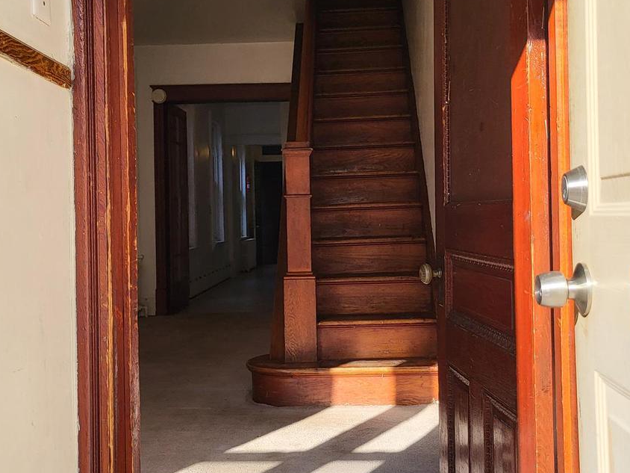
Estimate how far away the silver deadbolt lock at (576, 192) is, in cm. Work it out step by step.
Edges: (574, 167), (574, 219)
True span ≈ 7.0 cm
Span in the image = 219 - 167 = 52 px
Focal length ≈ 800 px
Depth = focal length · true span / span in the image = 800 · 7.0 / 52 = 107.7 cm
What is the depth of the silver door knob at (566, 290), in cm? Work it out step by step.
Edges: (533, 290), (592, 290)
True span ≈ 7.9 cm
Span in the image = 592 - 533 = 59 px
Depth = focal length · true span / span in the image = 800 · 7.9 / 59 = 107.1 cm
